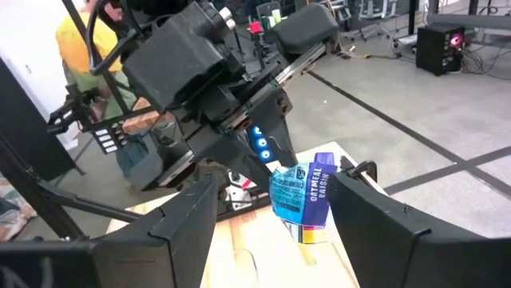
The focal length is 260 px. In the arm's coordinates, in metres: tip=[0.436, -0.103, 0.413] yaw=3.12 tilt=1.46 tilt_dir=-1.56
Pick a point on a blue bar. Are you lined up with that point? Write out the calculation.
Blue bar: pixel (303, 192)
Spot straight below the gripper: (291, 227)
Offset right in the picture ≈ 0.009 m
Offset up in the picture ≈ 0.006 m
Picture right, in the arm's axes = (cos(yaw), sin(yaw)) = (cos(3.12), sin(3.12)) = (-1.000, 0.022)
Picture up, in the arm's axes = (-sin(yaw), cos(yaw)) = (-0.022, -1.000)
Move = offset right × picture right + offset up × picture up = 0.009 × (-1.000, 0.022) + 0.006 × (-0.022, -1.000) = (-0.009, -0.006) m
New position = tip + move = (0.436, -0.103) + (-0.009, -0.006) = (0.427, -0.109) m
Length of the move = √((-0.009)² + (-0.006)²) = 0.011 m
Lined up (within 0.02 m)? 0.011 < 0.02, so yes
